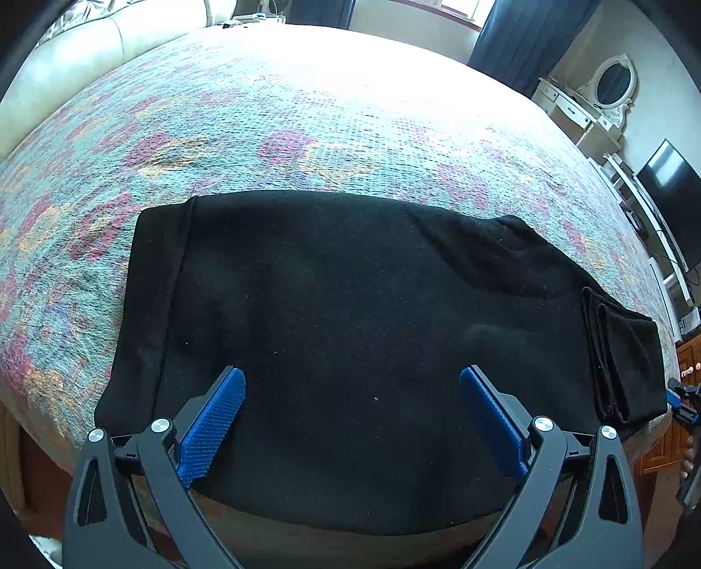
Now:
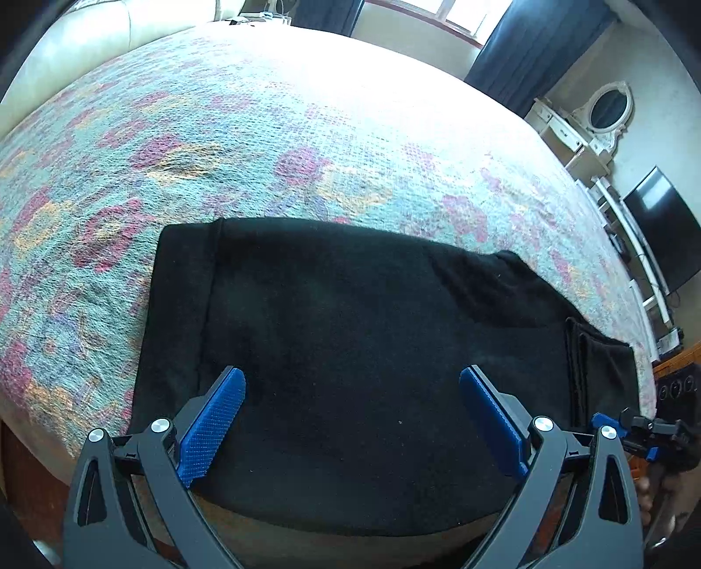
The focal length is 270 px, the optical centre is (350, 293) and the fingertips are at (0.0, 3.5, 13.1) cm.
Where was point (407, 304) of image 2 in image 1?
[396, 273]
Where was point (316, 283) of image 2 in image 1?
[295, 254]
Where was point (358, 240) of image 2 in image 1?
[337, 207]
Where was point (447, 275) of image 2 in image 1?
[439, 240]
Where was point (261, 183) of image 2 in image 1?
[243, 165]
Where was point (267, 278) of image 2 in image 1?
[241, 252]
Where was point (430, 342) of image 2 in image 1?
[424, 315]
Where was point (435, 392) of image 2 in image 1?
[431, 372]
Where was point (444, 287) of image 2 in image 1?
[436, 254]
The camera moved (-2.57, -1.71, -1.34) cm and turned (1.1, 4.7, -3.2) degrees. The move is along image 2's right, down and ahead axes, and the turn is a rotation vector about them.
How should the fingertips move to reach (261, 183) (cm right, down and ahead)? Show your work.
Same point in image 1: (243, 165)
Lens distortion: too large to triangulate
Estimated depth ~ 20.4 cm
Right of the camera ~ -7.5 cm
Down from the camera ~ -9.2 cm
Offset = (right, down, depth) - fingertips = (-7.5, -9.2, 20.4) - (0.0, 3.5, 13.1) = (-7.5, -12.7, 7.3) cm
Would the fingertips close on that exact spot? no
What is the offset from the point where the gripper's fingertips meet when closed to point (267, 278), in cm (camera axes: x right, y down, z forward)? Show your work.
Same point in image 1: (241, 252)
Lens distortion: too large to triangulate
Estimated depth ~ 14.3 cm
Right of the camera ~ -4.6 cm
Down from the camera ~ -0.8 cm
Offset = (right, down, depth) - fingertips = (-4.6, -0.8, 14.3) - (0.0, 3.5, 13.1) = (-4.6, -4.3, 1.2) cm
Would the fingertips close on that exact spot? no
